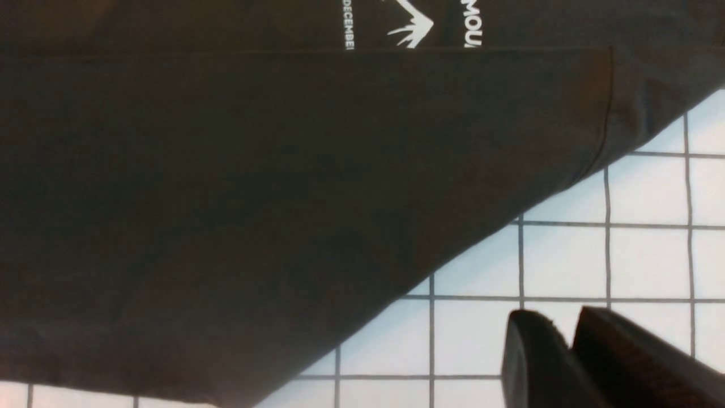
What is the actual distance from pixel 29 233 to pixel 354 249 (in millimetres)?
158

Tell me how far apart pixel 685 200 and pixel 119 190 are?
0.988ft

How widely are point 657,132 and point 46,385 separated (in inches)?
13.42

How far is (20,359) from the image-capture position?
24.7cm

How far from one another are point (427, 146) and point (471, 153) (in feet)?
0.079

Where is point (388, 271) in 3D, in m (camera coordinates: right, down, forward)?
(0.008, 0.030, 0.265)

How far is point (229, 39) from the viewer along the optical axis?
10.60 inches

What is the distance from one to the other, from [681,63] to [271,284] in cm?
25.7

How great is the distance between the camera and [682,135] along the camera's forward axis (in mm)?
291

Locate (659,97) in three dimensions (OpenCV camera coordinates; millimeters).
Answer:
(159, -64, 286)

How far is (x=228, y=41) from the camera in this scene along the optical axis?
0.269 meters

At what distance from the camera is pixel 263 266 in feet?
0.855

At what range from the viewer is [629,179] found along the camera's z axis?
0.285 meters

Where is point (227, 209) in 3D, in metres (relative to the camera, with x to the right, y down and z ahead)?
(-0.074, -0.002, 0.261)

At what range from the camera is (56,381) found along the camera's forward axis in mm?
248

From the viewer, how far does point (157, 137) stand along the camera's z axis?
0.260 metres

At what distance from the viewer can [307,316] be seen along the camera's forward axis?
259 millimetres

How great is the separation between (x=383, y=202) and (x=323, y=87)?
69mm
